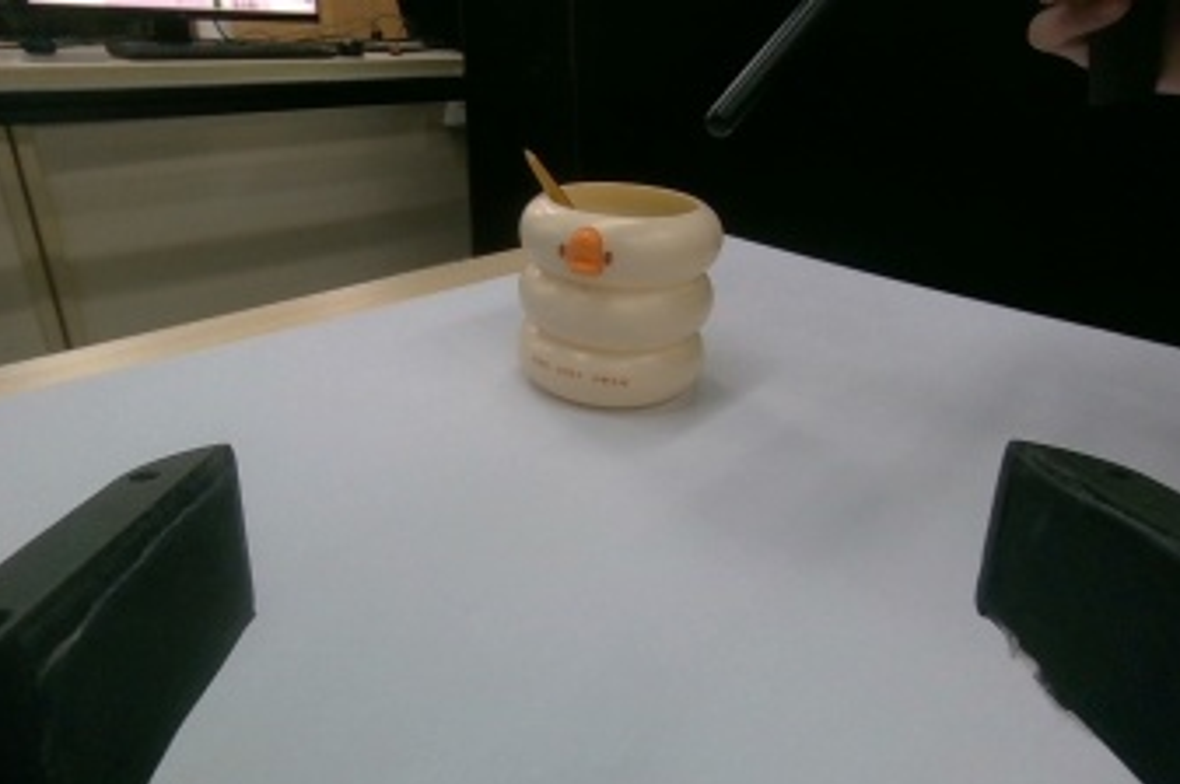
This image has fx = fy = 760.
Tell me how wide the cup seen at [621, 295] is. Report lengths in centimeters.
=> 9.3 centimeters
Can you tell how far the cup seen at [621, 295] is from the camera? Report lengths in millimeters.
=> 362 millimeters
